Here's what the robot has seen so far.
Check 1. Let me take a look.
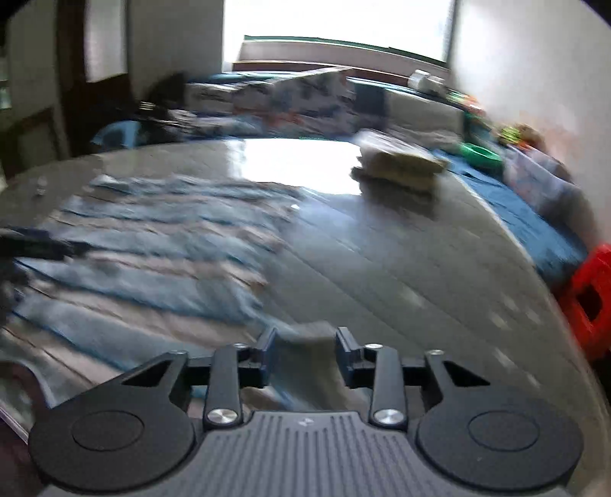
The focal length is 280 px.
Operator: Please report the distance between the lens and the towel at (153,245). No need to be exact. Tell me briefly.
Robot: 304 mm or so.
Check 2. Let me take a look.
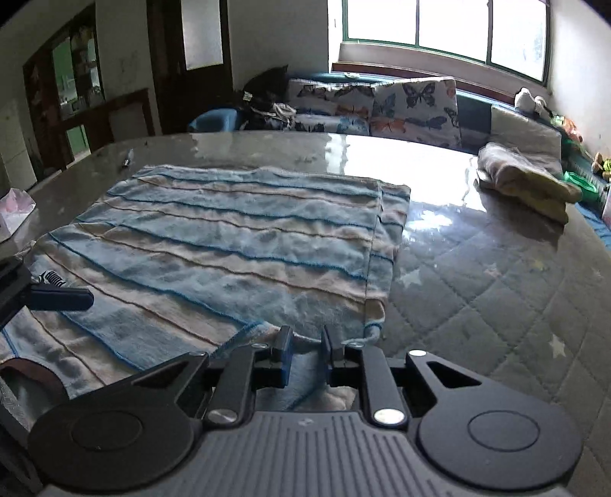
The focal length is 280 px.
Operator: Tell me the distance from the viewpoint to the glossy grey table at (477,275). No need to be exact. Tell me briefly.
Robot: It's roughly 228 mm from the lens.
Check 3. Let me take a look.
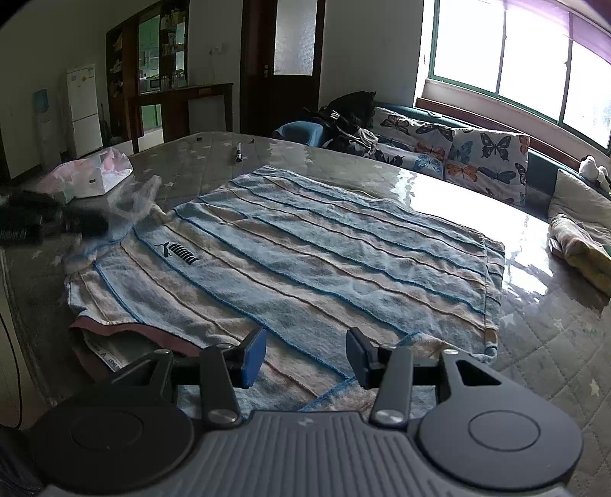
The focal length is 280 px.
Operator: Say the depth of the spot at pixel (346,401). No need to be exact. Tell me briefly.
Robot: 180 mm, roughly.
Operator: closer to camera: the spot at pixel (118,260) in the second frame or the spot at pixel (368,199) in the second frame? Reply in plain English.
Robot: Going with the spot at pixel (118,260) in the second frame.
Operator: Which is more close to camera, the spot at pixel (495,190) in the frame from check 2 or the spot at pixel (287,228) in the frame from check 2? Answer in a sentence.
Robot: It looks like the spot at pixel (287,228) in the frame from check 2 is nearer.
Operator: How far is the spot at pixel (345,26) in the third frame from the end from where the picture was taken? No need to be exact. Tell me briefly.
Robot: 2059 mm from the camera.
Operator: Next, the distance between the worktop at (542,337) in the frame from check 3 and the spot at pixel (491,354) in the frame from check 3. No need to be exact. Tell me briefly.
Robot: approx 102 mm
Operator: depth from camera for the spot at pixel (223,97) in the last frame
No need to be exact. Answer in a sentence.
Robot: The spot at pixel (223,97) in the last frame sits about 2615 mm away.
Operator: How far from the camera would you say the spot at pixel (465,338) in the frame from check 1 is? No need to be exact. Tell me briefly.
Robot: I'd say 236 mm.
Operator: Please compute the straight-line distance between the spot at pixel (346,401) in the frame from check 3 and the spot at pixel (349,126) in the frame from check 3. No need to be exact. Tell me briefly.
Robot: I'd say 1780 mm.
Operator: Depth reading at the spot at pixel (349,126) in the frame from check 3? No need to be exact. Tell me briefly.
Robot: Estimated at 1649 mm.
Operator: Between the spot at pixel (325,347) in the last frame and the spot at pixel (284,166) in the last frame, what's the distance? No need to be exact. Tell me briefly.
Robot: Roughly 434 mm in a straight line.
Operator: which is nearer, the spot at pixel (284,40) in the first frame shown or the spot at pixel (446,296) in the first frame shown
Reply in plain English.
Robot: The spot at pixel (446,296) in the first frame shown, I think.
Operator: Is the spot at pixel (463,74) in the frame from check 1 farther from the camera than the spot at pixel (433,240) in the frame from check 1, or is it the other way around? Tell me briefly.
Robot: The spot at pixel (463,74) in the frame from check 1.
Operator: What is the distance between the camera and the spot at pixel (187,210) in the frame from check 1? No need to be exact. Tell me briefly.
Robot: About 361 mm from the camera.
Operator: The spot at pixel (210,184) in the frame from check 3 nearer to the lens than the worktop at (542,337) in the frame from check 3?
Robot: no
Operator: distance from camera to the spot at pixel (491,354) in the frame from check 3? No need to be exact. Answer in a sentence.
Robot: The spot at pixel (491,354) in the frame from check 3 sits about 205 mm away.
